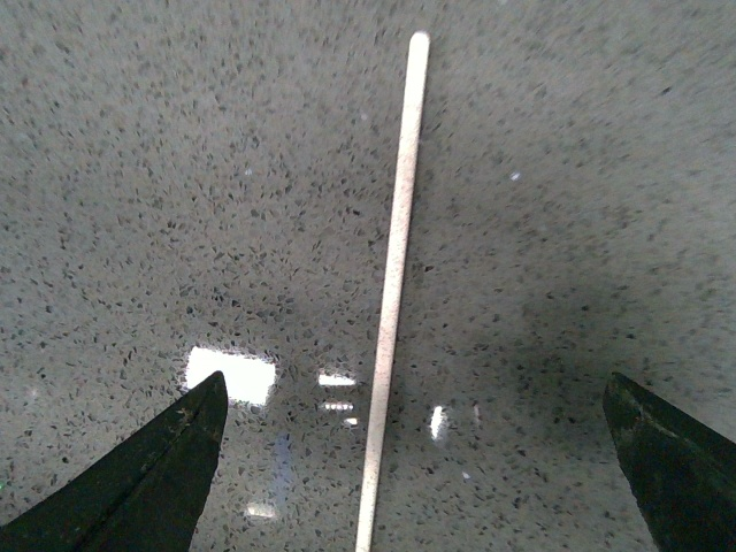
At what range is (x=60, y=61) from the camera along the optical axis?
0.548 feet

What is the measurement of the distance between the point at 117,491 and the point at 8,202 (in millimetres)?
151

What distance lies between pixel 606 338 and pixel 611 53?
0.102m

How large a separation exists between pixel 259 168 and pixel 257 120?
0.058 feet

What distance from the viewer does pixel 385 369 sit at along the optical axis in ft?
0.522

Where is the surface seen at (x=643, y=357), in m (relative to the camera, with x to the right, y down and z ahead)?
(0.097, 0.027, 0.160)

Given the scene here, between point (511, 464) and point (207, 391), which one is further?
point (511, 464)

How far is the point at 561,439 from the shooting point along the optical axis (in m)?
0.161

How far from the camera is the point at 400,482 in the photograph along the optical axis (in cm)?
16.3

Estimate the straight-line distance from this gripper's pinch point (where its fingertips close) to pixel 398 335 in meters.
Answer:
0.063

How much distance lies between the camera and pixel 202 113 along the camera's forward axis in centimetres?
16.5

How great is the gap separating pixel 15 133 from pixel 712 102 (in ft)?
0.826

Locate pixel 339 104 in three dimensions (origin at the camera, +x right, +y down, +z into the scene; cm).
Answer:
(-1.0, -6.4, 16.3)

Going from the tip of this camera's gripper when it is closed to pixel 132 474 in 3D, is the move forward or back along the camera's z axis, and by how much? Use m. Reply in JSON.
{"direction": "back", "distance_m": 0.030}

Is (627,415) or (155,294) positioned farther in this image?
(155,294)

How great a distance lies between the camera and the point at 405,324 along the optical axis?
16.3 cm

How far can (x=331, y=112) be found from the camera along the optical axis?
0.164 meters

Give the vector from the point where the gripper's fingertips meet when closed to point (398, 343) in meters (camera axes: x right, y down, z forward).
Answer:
(0.003, -0.001, 0.063)

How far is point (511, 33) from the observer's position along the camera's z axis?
6.39 inches

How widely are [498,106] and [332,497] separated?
152 millimetres

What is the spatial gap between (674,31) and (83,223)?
223 mm

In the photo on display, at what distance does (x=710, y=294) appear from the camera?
0.524ft

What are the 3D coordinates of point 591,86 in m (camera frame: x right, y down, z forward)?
(0.079, -0.069, 0.162)

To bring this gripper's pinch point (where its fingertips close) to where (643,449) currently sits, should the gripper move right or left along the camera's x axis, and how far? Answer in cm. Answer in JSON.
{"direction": "right", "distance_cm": 4.6}

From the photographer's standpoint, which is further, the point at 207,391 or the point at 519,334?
the point at 519,334
